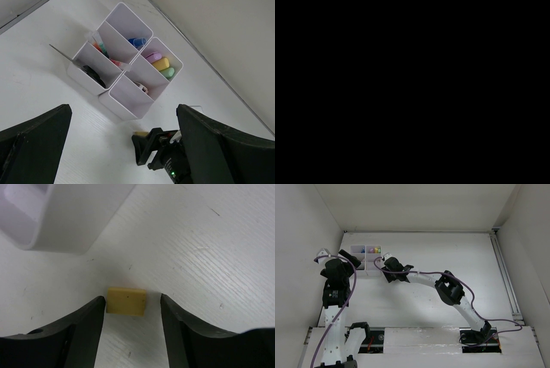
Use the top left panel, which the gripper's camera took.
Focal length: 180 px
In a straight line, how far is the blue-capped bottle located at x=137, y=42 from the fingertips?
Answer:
The gap from the gripper tips to the blue-capped bottle located at x=137, y=42 is around 0.265 metres.
